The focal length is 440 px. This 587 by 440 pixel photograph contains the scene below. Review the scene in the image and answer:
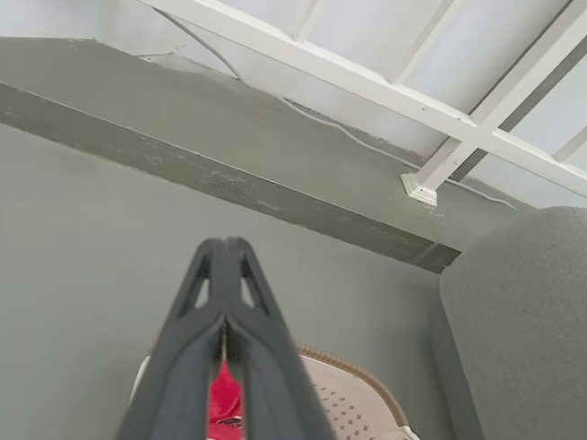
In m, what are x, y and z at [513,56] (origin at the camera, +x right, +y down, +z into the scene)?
(0.492, -0.372, 1.091)

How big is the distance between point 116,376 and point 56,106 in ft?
1.42

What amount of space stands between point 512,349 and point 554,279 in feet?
0.32

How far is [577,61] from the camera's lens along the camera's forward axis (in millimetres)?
1042

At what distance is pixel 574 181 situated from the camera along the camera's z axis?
100.5cm

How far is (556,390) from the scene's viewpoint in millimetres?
517

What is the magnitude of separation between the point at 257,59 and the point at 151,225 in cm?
50.7

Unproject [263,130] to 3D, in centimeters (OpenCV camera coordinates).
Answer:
(-6.1, -18.1, 88.8)

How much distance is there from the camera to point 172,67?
2.897 ft

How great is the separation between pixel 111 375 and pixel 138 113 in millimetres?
445

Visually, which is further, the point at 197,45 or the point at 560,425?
the point at 197,45

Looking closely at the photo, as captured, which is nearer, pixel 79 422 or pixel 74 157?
pixel 79 422

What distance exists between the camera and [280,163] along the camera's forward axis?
831mm

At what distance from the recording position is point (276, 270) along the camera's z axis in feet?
2.44

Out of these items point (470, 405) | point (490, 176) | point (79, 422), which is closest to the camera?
point (79, 422)

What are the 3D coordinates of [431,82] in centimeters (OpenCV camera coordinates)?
(31.7, -32.2, 110.3)

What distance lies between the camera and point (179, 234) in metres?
0.69

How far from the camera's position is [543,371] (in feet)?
1.76

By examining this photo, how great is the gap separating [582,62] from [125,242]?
1.02 meters

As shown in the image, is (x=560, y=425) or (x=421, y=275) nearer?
(x=560, y=425)

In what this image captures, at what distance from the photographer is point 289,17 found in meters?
0.96

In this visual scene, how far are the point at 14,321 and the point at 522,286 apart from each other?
630 millimetres

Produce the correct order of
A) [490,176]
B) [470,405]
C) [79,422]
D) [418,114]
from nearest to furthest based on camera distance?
[79,422] → [470,405] → [418,114] → [490,176]
